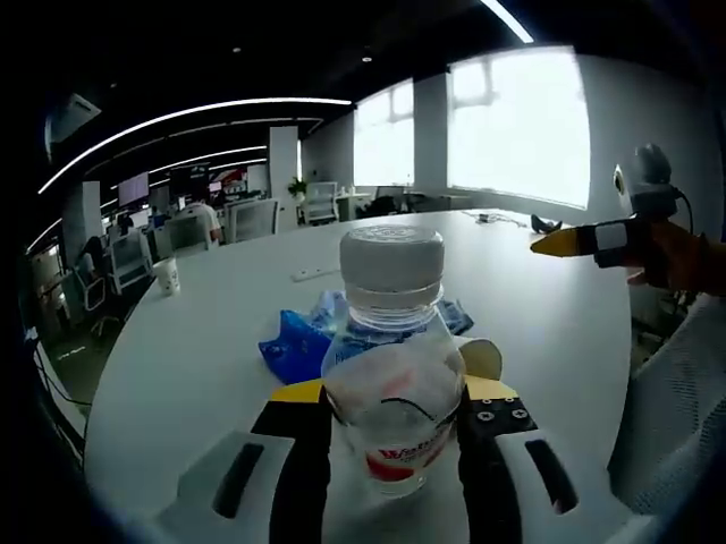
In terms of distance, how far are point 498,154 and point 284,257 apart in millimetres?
2495

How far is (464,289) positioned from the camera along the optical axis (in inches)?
17.19

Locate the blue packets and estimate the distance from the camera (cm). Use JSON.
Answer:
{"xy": [297, 345], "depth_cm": 25.8}

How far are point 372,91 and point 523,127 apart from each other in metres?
2.867

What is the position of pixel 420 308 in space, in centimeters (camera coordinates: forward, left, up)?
(7.6, -1.1, -0.9)

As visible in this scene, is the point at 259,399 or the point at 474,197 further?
the point at 474,197

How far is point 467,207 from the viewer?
247.4cm

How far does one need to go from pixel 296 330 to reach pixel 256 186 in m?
5.960

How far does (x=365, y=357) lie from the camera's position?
0.077 m

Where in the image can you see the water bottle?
(393,353)

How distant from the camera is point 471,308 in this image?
370 mm

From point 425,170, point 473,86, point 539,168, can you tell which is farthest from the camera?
point 425,170

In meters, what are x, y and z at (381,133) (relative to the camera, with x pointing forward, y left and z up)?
(3.520, 0.074, 2.471)

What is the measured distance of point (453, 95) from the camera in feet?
7.524

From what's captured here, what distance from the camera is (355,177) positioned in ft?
14.257

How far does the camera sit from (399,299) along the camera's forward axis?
0.072 m

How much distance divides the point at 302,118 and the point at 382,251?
19.479 ft

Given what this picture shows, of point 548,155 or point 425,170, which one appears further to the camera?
point 425,170

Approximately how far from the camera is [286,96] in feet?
10.382
